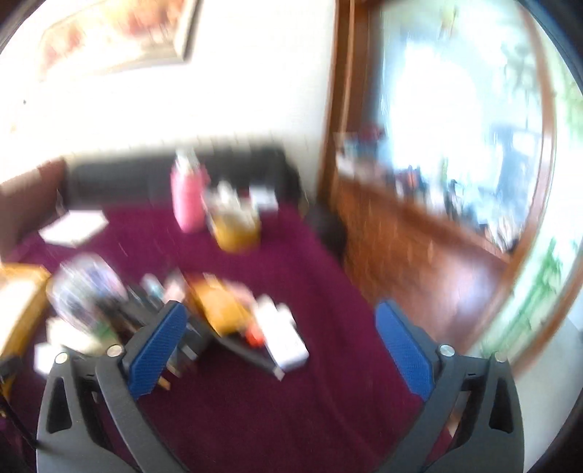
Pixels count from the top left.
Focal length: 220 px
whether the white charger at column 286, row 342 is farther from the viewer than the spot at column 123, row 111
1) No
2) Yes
1
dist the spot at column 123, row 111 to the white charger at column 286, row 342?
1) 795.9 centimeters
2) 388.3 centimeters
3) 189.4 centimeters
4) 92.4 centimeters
3
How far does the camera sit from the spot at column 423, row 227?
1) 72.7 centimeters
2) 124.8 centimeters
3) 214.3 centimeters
1
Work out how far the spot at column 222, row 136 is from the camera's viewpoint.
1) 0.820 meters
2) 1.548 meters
2
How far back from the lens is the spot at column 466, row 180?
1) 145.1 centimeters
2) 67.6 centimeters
2
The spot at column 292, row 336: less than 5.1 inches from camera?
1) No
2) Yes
1
